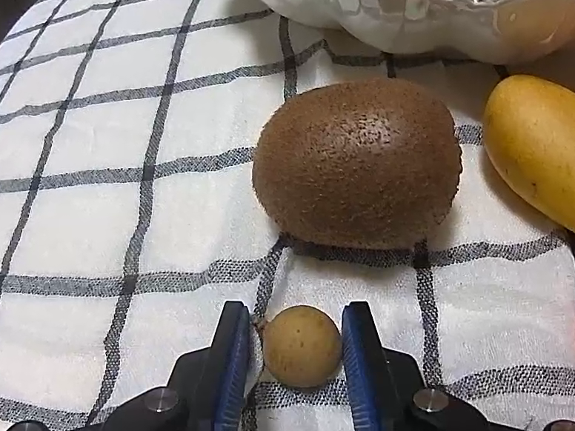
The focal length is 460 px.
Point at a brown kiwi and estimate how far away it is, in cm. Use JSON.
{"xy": [358, 162], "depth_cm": 11.9}
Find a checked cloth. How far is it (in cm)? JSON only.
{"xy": [64, 155], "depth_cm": 19.8}
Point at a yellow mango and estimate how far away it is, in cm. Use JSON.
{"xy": [567, 158], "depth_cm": 12.7}
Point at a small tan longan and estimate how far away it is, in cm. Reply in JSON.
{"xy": [302, 345], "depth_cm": 11.7}
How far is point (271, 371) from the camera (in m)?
0.122
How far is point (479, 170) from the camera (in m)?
0.164
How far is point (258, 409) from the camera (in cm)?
12.2
